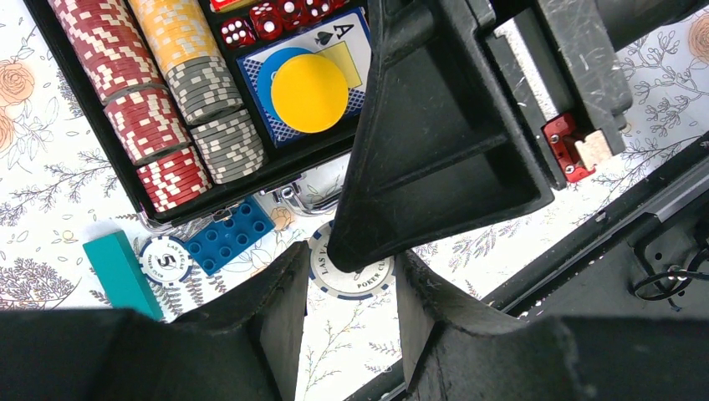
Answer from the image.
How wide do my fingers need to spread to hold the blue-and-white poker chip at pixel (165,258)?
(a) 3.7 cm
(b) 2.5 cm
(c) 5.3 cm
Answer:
a
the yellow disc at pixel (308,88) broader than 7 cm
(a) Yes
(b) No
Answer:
b
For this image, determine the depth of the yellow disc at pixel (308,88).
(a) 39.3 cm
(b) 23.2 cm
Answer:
b
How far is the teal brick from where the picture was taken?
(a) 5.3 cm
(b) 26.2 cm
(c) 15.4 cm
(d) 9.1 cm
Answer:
b
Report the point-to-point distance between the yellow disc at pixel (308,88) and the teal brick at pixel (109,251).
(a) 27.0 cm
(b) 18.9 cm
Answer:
b
